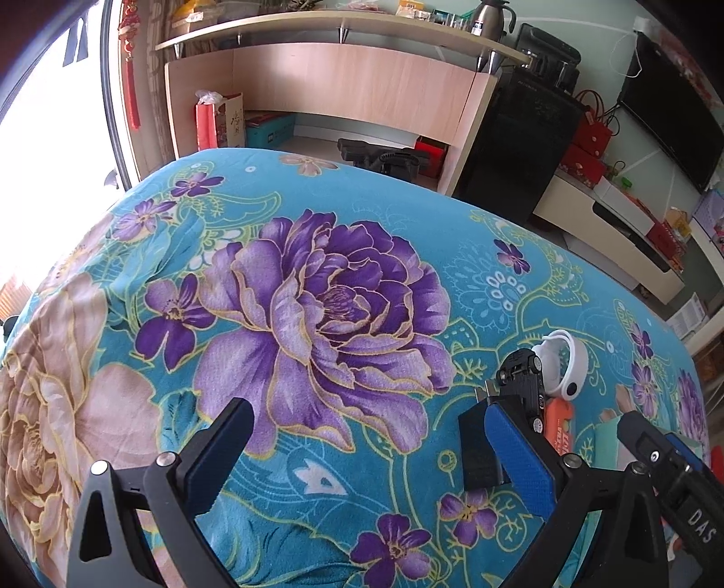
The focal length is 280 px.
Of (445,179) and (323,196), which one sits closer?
(323,196)

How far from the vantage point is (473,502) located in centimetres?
13.3

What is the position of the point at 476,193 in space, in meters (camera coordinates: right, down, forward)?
(0.477, -0.548, 1.058)

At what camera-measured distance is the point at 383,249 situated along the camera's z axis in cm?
23.5

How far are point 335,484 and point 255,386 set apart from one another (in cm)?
7.3

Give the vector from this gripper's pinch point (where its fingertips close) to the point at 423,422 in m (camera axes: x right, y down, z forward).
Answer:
(0.035, 0.029, 0.029)

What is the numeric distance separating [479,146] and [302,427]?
4.020ft

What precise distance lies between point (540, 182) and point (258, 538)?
4.341 feet

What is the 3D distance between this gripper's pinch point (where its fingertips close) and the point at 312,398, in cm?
4.3

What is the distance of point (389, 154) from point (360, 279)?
80.2 cm

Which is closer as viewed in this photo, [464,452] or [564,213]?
[464,452]

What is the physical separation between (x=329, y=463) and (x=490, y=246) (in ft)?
0.814

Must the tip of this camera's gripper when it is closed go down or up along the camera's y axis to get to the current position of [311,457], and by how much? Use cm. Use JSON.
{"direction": "down", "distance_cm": 4.1}

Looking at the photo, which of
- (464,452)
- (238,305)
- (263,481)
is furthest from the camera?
(238,305)

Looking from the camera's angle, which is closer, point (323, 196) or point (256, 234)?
point (256, 234)

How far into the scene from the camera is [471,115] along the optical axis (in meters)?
0.687

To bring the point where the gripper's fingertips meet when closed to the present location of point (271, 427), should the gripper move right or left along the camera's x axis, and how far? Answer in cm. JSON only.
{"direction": "left", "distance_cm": 5.4}

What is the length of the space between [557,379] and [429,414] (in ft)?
0.386

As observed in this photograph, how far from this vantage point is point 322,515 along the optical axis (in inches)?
4.66

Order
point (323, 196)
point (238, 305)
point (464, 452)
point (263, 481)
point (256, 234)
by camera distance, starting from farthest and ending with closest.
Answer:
point (323, 196), point (256, 234), point (238, 305), point (464, 452), point (263, 481)

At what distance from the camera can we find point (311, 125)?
4.252ft

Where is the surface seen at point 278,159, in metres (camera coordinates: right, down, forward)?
(-0.115, -0.206, 0.304)

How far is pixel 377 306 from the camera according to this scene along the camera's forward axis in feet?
0.663

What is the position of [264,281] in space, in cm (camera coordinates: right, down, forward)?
(-7.7, -2.8, 19.6)

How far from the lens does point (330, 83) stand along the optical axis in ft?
3.054

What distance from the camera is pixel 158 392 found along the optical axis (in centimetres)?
13.5

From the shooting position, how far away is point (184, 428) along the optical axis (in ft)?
0.421
